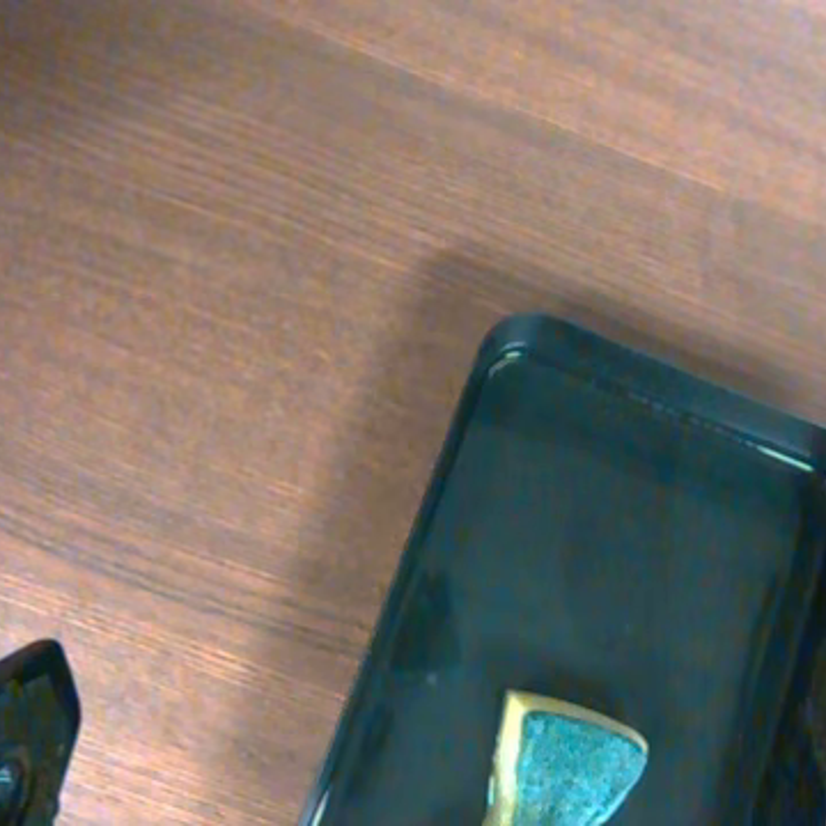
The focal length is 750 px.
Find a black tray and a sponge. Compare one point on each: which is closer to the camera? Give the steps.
Black tray: at (657, 526), depth ≈ 33.2 cm
Sponge: at (570, 753), depth ≈ 28.2 cm
Compare the depths: 28.2 < 33.2
Closer to the camera: sponge
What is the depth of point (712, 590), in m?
0.33
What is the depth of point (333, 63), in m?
0.36
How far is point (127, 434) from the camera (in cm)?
31.9
